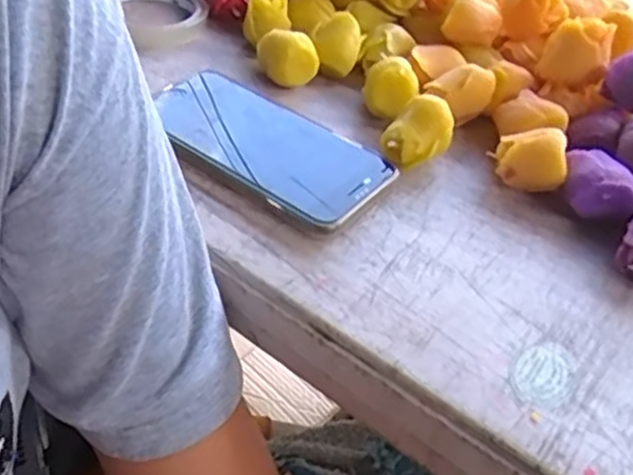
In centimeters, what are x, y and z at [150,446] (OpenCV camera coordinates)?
(-8.1, 10.2, 34.1)

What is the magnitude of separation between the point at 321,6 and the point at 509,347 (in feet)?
0.963

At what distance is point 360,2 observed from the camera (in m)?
0.533

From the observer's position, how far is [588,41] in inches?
17.68

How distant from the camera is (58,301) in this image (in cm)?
27.4

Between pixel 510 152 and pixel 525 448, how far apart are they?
7.00 inches

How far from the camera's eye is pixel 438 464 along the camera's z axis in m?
0.332

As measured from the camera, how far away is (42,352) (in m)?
0.304

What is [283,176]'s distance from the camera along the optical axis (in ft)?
1.297

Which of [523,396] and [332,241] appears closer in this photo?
[523,396]

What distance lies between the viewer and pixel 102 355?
0.999ft

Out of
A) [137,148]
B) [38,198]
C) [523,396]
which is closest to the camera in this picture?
[38,198]

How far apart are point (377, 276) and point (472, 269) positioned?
0.052 m

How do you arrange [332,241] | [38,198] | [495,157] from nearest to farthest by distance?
[38,198] < [332,241] < [495,157]

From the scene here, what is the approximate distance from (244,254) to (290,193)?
0.045 m

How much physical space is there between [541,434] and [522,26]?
0.310 metres

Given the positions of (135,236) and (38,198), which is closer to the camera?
(38,198)

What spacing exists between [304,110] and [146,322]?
20.7 centimetres

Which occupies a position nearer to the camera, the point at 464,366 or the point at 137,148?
the point at 137,148

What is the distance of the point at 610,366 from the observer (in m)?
0.346

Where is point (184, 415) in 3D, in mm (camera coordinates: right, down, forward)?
(-65, 87, 342)

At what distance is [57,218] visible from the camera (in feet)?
0.804

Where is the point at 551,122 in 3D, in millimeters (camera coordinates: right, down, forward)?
(139, -69, 436)
